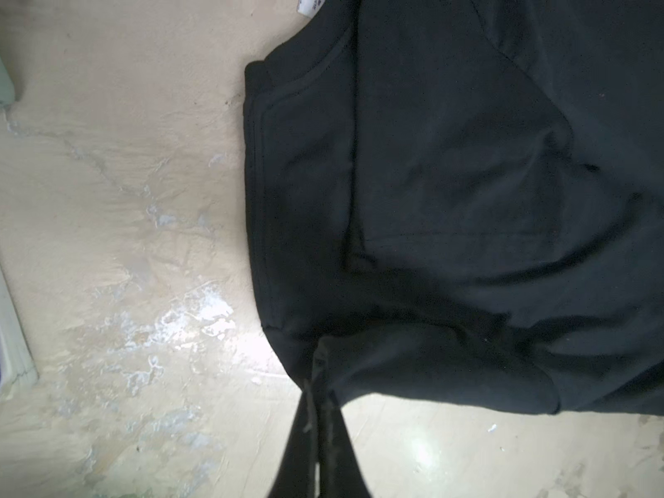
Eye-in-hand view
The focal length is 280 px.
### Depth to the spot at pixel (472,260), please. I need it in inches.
8.1 in

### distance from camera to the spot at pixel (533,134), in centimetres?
20.2 cm

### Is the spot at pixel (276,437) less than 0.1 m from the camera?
Nope

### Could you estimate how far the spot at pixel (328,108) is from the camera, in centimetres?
17.9 cm

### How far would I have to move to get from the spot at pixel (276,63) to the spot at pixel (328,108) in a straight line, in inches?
1.6 in

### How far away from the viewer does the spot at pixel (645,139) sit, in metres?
0.221 m

